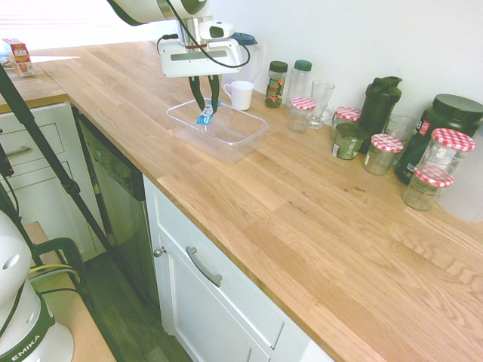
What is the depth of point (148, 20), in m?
0.592
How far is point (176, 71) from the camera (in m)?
0.725
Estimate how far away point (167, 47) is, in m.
0.700
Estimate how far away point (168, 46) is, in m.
0.698
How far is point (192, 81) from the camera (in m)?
0.739
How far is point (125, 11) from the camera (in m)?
0.568
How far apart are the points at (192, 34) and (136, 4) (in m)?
0.130
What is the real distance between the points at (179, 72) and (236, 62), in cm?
14.6
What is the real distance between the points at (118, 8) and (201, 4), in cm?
15.9
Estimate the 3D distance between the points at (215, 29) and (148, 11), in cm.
14.5
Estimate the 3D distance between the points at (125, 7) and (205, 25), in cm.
16.4
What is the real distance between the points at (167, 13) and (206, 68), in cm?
16.2
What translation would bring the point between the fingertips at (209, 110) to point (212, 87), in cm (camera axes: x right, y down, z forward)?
1.3, -4.6, -4.6
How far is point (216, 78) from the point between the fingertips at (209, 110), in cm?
9.3
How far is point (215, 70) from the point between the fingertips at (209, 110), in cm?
11.2
